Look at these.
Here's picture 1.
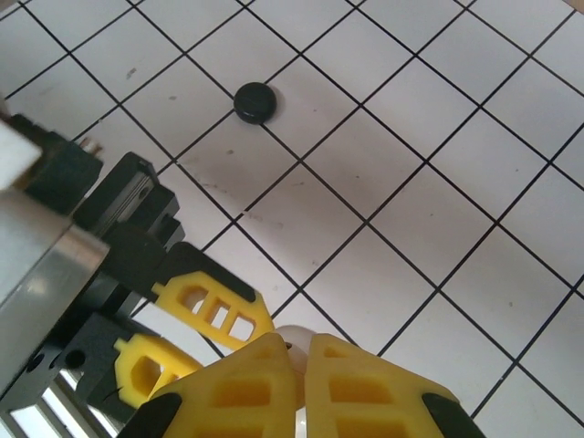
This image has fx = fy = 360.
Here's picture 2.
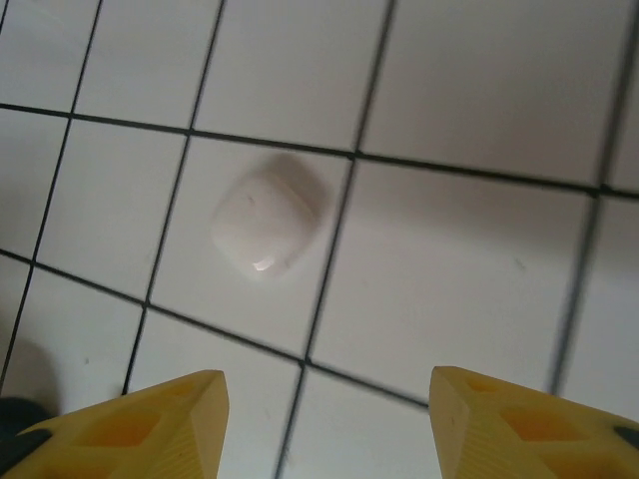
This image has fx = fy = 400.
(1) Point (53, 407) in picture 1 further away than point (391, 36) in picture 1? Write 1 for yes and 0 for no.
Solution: 0
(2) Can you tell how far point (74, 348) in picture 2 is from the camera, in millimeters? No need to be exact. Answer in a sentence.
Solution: That's 235 millimetres.
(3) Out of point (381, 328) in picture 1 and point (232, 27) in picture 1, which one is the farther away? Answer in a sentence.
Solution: Point (232, 27) in picture 1 is the farther one.
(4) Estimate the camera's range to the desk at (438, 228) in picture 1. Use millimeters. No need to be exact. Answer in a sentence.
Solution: The camera is 384 millimetres from the desk at (438, 228) in picture 1.
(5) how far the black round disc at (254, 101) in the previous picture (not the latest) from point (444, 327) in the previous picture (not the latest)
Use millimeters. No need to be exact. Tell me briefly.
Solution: Roughly 311 millimetres.
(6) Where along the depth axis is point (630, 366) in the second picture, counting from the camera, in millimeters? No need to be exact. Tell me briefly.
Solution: About 141 millimetres.
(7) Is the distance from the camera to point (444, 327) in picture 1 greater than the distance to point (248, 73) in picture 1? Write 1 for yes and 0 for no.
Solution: 0
